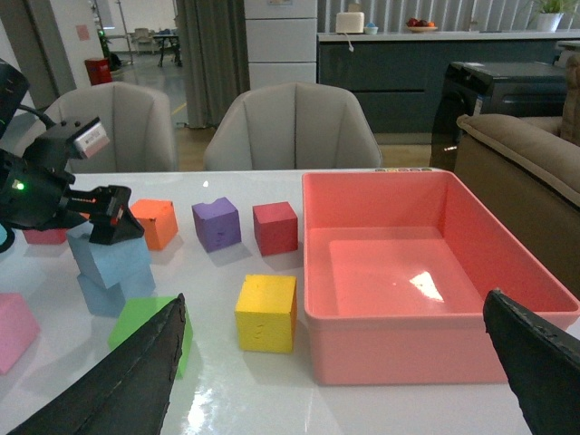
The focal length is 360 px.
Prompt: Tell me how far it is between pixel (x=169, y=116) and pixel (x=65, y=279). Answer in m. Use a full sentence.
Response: The distance of pixel (x=169, y=116) from pixel (x=65, y=279) is about 0.647 meters.

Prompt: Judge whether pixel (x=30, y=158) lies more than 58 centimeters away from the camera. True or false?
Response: False.

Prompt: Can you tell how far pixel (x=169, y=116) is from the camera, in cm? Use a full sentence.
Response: From the lens, pixel (x=169, y=116) is about 104.6 centimeters away.

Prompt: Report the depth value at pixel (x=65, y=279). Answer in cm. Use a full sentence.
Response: The distance from the camera to pixel (x=65, y=279) is 53.2 centimeters.

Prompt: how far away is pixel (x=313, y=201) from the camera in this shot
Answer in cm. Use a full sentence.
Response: From the viewpoint of this photo, pixel (x=313, y=201) is 61.4 centimeters away.

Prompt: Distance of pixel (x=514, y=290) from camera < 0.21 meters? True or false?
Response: False.

